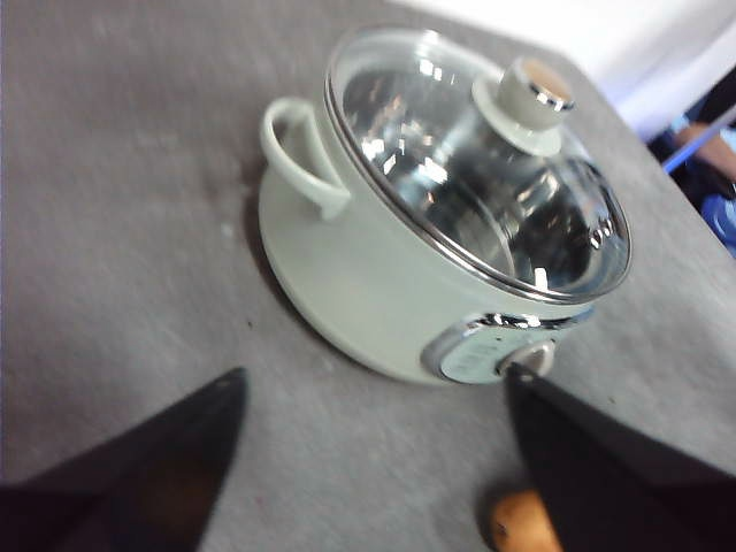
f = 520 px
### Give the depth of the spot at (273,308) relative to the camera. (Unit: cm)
The z-distance from the camera to the spot at (273,308) is 36.5 centimeters.

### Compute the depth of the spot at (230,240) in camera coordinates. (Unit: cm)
The camera is separated from the spot at (230,240) by 37.9 centimeters.

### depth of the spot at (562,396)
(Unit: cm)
From the viewpoint of this photo, the spot at (562,396) is 11.1 centimeters away.

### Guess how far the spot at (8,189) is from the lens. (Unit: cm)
The camera sees the spot at (8,189) at a depth of 31.9 centimeters.

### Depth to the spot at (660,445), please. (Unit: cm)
In camera coordinates, the spot at (660,445) has a depth of 9.1 centimeters.

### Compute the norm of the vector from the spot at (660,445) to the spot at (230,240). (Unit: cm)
The distance separating the spot at (660,445) and the spot at (230,240) is roughly 33.2 centimeters.

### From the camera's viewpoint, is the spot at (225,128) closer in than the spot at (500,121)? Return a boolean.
False

